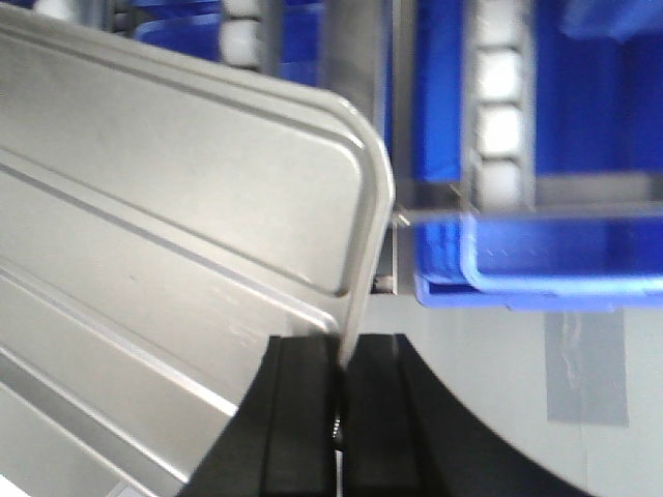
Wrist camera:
the tray @ (177,207) z-depth (centimeters) ... 16.0
